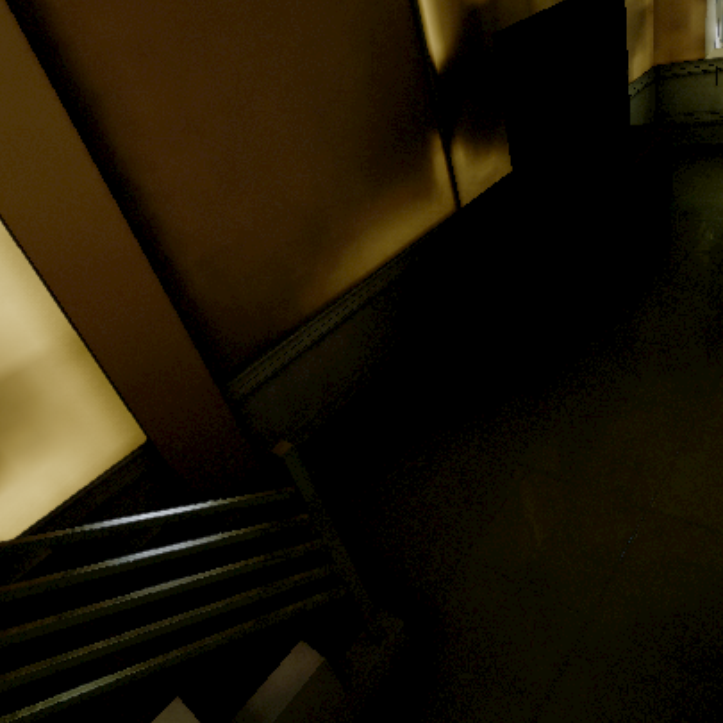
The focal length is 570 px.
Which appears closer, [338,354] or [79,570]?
[79,570]

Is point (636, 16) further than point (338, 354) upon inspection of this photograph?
Yes

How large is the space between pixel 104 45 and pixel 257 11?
23.6 inches

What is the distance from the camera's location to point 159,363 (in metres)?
2.07

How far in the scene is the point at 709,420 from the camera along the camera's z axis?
229cm

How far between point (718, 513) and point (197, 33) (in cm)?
246

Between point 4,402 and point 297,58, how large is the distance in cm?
161

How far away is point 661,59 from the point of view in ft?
14.9

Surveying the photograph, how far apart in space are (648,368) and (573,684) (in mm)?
1560

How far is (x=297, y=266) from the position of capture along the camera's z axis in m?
2.46

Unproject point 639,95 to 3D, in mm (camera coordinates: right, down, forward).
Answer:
(2285, -2173, 4483)

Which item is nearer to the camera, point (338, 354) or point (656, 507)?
point (656, 507)

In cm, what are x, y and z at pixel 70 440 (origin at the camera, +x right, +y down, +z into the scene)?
(-95, 26, 196)

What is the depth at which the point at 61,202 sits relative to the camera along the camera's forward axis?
1757 millimetres

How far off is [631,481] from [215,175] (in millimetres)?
1959

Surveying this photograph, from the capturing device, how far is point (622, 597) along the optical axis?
182 centimetres

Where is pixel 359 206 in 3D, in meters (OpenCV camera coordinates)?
(0.00, -0.72, 2.63)

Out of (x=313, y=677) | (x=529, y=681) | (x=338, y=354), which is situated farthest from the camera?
(x=338, y=354)

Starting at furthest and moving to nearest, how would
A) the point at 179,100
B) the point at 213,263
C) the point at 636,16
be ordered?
1. the point at 636,16
2. the point at 213,263
3. the point at 179,100

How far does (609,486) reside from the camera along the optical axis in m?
2.18

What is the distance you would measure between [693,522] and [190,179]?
2.16 metres

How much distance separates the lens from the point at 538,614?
186 centimetres

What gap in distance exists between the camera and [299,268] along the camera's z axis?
2465 mm
